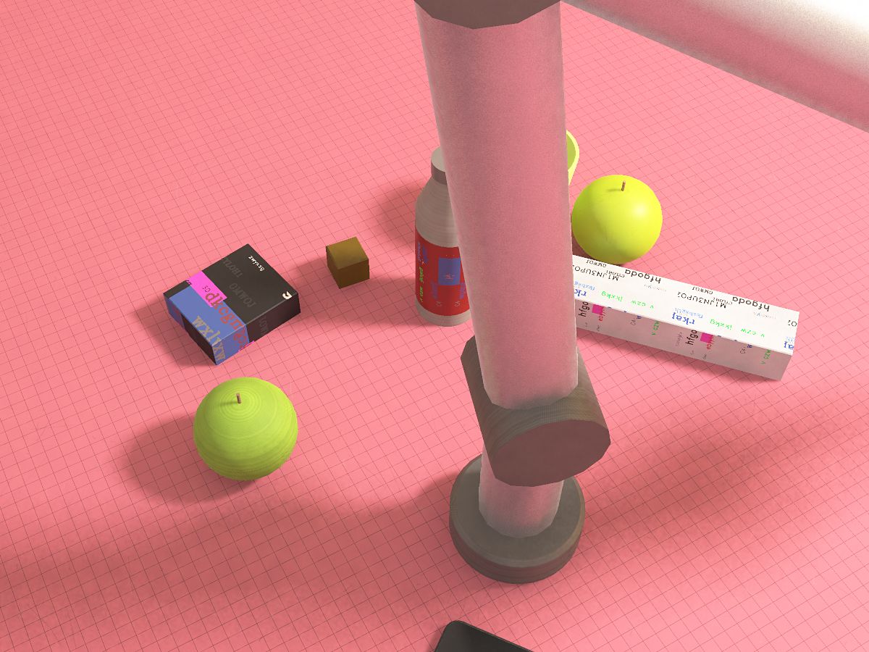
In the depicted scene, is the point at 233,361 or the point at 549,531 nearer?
the point at 549,531

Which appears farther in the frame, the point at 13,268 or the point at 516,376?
the point at 13,268

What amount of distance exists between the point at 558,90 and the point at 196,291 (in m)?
0.512

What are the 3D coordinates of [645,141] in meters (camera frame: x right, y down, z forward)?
(0.204, -0.178, 1.049)

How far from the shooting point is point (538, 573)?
0.756 m

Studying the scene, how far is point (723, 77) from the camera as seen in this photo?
1109mm

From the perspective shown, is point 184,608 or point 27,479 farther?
point 27,479

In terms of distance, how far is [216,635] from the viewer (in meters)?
0.744

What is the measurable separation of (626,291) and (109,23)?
63.6 centimetres

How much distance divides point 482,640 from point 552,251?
331mm

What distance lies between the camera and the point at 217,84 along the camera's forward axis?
43.00 inches

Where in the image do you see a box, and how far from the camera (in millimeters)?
[683,318], 871 millimeters

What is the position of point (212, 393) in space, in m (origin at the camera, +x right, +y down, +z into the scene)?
(-0.161, 0.049, 0.789)

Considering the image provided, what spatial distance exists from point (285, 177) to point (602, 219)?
30.3 centimetres

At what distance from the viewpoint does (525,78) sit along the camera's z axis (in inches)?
16.78

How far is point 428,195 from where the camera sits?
2.664 feet

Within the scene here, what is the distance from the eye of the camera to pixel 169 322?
2.981 feet

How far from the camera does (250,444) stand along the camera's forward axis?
30.27 inches
